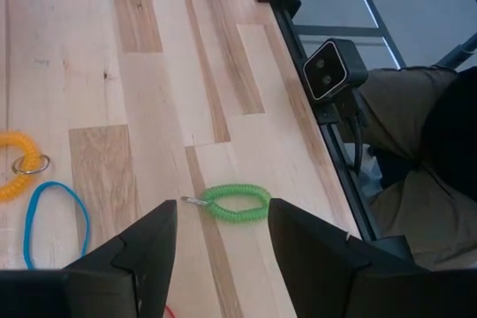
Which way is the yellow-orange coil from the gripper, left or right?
left

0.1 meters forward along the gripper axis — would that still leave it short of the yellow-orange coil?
No.

